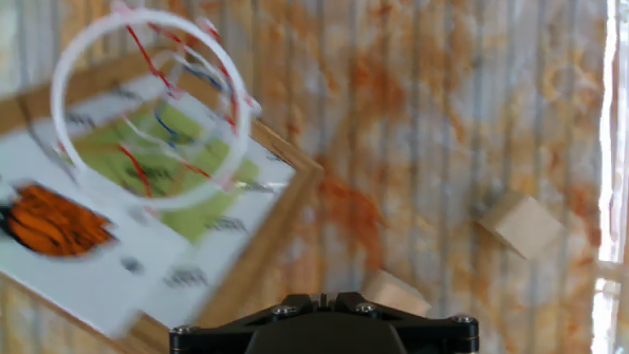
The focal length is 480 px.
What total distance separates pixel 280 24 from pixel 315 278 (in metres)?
0.323

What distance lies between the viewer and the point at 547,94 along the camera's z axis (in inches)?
23.57

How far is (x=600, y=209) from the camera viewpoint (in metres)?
0.610

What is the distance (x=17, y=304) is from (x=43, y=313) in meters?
0.035

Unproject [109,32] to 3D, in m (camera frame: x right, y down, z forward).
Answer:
(-0.239, -0.169, 0.567)

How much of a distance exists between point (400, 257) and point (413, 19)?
0.985 feet

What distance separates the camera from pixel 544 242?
22.05 inches

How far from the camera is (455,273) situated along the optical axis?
0.616 m

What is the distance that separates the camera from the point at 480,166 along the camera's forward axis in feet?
1.987

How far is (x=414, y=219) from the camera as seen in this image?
611 mm

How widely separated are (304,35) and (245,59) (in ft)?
0.260

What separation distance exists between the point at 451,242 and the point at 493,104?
7.24 inches

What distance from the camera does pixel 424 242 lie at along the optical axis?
0.613 metres

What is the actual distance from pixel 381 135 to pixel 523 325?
31.3 cm

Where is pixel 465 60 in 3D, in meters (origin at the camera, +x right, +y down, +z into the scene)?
(0.189, -0.145, 0.595)

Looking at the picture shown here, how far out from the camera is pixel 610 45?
59.4cm

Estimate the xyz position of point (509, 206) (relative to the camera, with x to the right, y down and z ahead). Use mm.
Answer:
(232, 35, 565)

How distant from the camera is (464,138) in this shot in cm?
60.3
